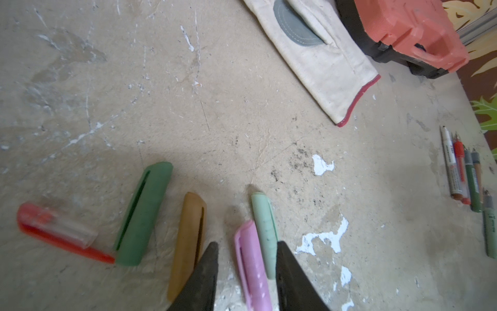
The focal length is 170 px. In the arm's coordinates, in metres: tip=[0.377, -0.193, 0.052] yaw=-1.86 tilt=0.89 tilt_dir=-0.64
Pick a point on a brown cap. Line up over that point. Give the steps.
Brown cap: pixel (188, 242)
Spot straight below the gripper: (227, 244)
Offset right in the image: about -0.028 m
Offset up in the image: about 0.003 m
Image right, in the arm's axes = (cos(yaw), sin(yaw)) = (cos(-1.86), sin(-1.86)) = (-0.285, -0.958)
Image up, in the arm's axes = (-sin(yaw), cos(yaw)) = (0.958, -0.285)
Move = offset right * image right + offset up * image up = -0.028 * (-0.285, -0.958) + 0.003 * (0.958, -0.285) = (0.011, 0.026) m
Goal = tip + move = (0.377, -0.193) + (0.011, 0.026) = (0.388, -0.167) m
Length of the move = sqrt(0.011^2 + 0.026^2) = 0.028 m
Lined up already (within 0.02 m)? 0.028 >= 0.02, so no
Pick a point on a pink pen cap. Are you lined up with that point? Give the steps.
Pink pen cap: pixel (251, 266)
Spot straight below the gripper: (227, 244)
Offset right in the image: about 0.015 m
Offset up in the image: about -0.012 m
Image right, in the arm's axes = (cos(yaw), sin(yaw)) = (cos(-1.86), sin(-1.86)) = (-0.285, -0.958)
Image up, in the arm's axes = (-sin(yaw), cos(yaw)) = (0.958, -0.285)
Move = offset right * image right + offset up * image up = 0.015 * (-0.285, -0.958) + (-0.012) * (0.958, -0.285) = (-0.016, -0.011) m
Goal = tip + move = (0.377, -0.193) + (-0.016, -0.011) = (0.361, -0.204) m
Length of the move = sqrt((-0.016)^2 + (-0.011)^2) = 0.019 m
Lined up (within 0.02 m)? 0.019 < 0.02, so yes
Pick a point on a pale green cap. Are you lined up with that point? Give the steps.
Pale green cap: pixel (264, 228)
Spot straight below the gripper: (227, 244)
Offset right in the image: about 0.026 m
Offset up in the image: about 0.010 m
Image right, in the arm's axes = (cos(yaw), sin(yaw)) = (cos(-1.86), sin(-1.86)) = (-0.285, -0.958)
Image up, in the arm's axes = (-sin(yaw), cos(yaw)) = (0.958, -0.285)
Move = offset right * image right + offset up * image up = 0.026 * (-0.285, -0.958) + 0.010 * (0.958, -0.285) = (0.002, -0.028) m
Goal = tip + move = (0.377, -0.193) + (0.002, -0.028) = (0.379, -0.221) m
Length of the move = sqrt(0.002^2 + (-0.028)^2) = 0.028 m
Lined up (within 0.02 m)? 0.028 >= 0.02, so no
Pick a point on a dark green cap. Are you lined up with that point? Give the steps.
Dark green cap: pixel (143, 213)
Spot straight below the gripper: (227, 244)
Offset right in the image: about -0.056 m
Offset up in the image: about 0.020 m
Image right, in the arm's axes = (cos(yaw), sin(yaw)) = (cos(-1.86), sin(-1.86)) = (-0.285, -0.958)
Image up, in the arm's axes = (-sin(yaw), cos(yaw)) = (0.958, -0.285)
Move = offset right * image right + offset up * image up = -0.056 * (-0.285, -0.958) + 0.020 * (0.958, -0.285) = (0.035, 0.048) m
Goal = tip + move = (0.377, -0.193) + (0.035, 0.048) = (0.412, -0.145) m
Length of the move = sqrt(0.035^2 + 0.048^2) = 0.059 m
Lined up (within 0.02 m)? 0.059 >= 0.02, so no
